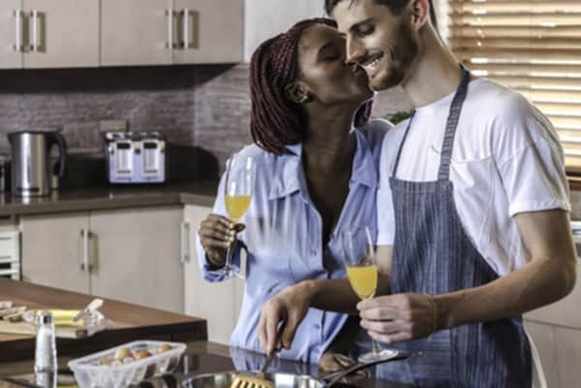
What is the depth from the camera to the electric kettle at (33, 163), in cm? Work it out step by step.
Edge pixels: (36, 130), (36, 196)
True size across the view: about 28.6 cm
Size in the image = 196 - 130 = 66 px
Focal length: about 1550 px
Distance = focal length * true size / size in the image = 1550 * 28.6 / 66 = 671.7 cm
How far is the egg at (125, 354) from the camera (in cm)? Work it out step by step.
Edge pixels: (114, 354), (133, 355)
True size across the view: about 3.7 cm
Size in the image = sqrt((133 - 114)^2 + (355 - 354)^2) = 19 px
Distance = focal length * true size / size in the image = 1550 * 3.7 / 19 = 301.8 cm
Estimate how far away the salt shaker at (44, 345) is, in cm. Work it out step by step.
Edge pixels: (45, 310), (45, 372)
True size across the view: about 12.2 cm
Size in the image = 372 - 310 = 62 px
Distance = focal length * true size / size in the image = 1550 * 12.2 / 62 = 305.0 cm
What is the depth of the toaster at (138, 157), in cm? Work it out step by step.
Edge pixels: (107, 157), (166, 157)
True size across the view: about 27.2 cm
Size in the image = 166 - 107 = 59 px
Distance = focal length * true size / size in the image = 1550 * 27.2 / 59 = 714.6 cm
